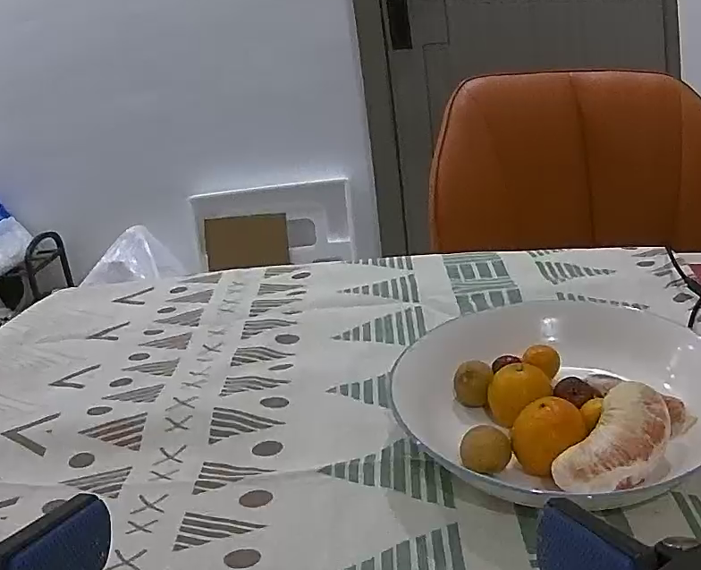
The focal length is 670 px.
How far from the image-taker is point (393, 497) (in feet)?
1.110

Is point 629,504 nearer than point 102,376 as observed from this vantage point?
Yes

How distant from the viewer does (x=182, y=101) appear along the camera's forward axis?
1812mm

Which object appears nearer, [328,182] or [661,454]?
[661,454]

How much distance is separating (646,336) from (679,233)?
1.741 feet

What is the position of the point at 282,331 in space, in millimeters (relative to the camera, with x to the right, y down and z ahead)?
(-55, 37, 539)

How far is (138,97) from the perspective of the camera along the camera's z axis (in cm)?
181.8

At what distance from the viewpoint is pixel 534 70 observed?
1.695 metres

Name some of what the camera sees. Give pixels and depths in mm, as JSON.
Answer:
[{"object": "shallow white ceramic bowl", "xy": [686, 360], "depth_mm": 378}, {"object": "patterned cotton tablecloth", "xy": [212, 378], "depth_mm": 474}]

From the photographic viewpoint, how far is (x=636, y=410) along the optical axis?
330 mm

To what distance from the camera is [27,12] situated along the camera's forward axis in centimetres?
173.2

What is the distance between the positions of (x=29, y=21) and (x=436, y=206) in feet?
5.178

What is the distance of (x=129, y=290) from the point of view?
2.253ft

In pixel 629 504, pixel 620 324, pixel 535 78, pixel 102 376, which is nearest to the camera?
pixel 629 504

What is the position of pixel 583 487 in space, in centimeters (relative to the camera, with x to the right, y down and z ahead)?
(11.2, 9.4, 29.6)

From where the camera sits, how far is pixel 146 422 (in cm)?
42.3

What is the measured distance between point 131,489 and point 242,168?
157.8 centimetres

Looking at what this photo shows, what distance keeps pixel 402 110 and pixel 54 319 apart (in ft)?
4.330
